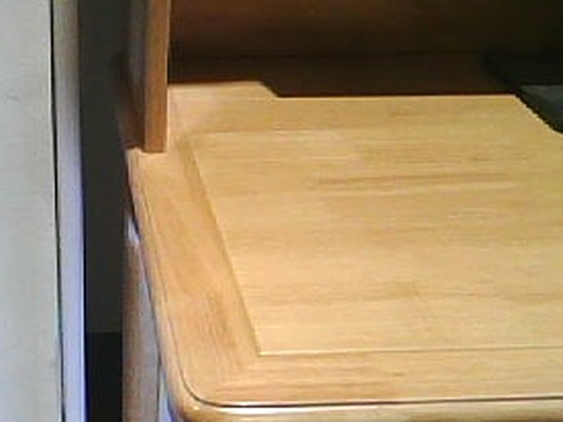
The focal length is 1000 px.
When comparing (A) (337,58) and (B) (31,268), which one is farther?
(A) (337,58)

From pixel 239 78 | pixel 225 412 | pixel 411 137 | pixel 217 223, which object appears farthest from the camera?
pixel 239 78

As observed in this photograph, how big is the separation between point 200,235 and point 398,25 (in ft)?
1.35

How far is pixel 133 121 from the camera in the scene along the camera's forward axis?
0.75 meters

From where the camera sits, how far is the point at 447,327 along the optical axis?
1.786 ft

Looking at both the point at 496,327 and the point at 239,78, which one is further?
the point at 239,78

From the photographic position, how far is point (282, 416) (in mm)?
466

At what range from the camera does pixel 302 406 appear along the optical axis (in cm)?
47.3

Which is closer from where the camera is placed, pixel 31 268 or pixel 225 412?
pixel 225 412

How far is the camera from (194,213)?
0.64m

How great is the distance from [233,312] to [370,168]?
22.0 centimetres

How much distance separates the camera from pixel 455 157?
751 mm

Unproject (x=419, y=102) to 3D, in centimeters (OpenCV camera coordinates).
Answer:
(10.8, -8.6, 84.6)

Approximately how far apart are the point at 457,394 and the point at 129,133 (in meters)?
0.35

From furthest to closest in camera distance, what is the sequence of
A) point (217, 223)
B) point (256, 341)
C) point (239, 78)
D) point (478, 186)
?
1. point (239, 78)
2. point (478, 186)
3. point (217, 223)
4. point (256, 341)

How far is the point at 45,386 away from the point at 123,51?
28.5cm

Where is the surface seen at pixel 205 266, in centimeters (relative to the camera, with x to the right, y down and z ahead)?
(-4.3, 3.2, 58.1)

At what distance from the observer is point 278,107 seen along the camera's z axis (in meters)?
0.82

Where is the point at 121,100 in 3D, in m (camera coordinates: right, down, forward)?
(-0.123, -0.086, 0.779)

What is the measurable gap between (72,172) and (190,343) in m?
0.26

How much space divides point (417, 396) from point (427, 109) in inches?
15.40

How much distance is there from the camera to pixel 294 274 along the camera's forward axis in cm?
58.0

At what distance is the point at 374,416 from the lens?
18.78 inches
